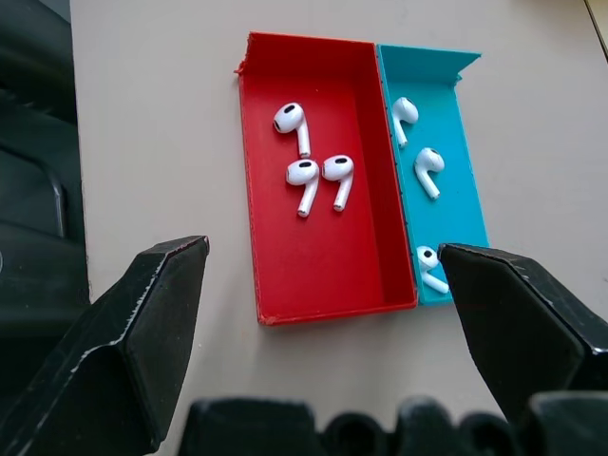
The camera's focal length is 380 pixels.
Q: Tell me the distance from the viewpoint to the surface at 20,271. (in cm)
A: 29.0 cm
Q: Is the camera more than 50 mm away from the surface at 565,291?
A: yes
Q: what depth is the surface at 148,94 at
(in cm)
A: 20.3 cm
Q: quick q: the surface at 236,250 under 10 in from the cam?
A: yes
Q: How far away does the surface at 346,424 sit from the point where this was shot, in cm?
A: 5.0 cm
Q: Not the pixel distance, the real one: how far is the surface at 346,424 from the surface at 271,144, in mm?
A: 177 mm
